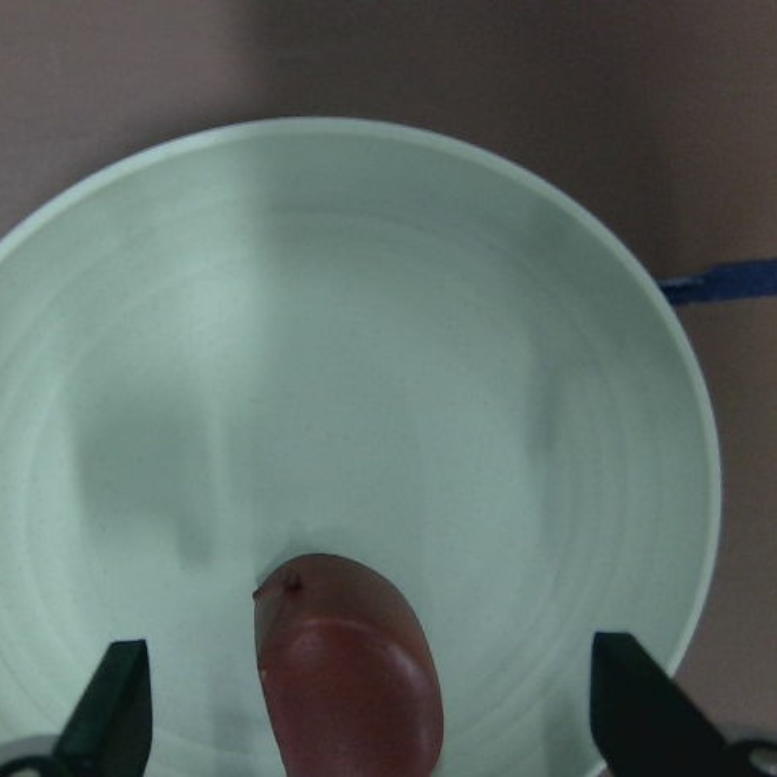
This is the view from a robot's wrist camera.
1. On the wrist camera, does the arm need to shift up or down to be pointed dead at the pale green plate located at (275, 340)?
up
2. how much to nudge the hand left or right for the pale green plate located at (275, 340)
left by 2.0 centimetres
3. What advance is still needed to bring the fingertips level with the pale green plate located at (275, 340)?
about 3.1 centimetres
